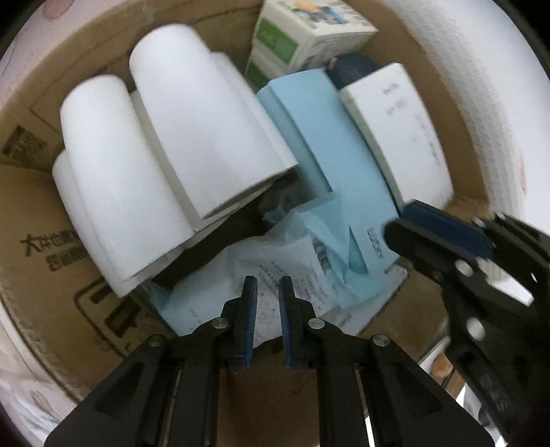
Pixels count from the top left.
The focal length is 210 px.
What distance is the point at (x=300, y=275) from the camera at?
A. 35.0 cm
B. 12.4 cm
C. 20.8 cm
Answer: B. 12.4 cm
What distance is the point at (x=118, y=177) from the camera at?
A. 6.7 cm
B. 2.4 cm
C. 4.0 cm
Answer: A. 6.7 cm
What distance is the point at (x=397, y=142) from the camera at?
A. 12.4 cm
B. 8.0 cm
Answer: A. 12.4 cm
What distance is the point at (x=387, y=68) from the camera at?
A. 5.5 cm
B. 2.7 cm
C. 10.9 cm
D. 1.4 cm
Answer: C. 10.9 cm
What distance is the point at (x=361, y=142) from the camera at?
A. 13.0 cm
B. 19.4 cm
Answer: A. 13.0 cm
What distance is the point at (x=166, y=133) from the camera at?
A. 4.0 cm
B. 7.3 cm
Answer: B. 7.3 cm
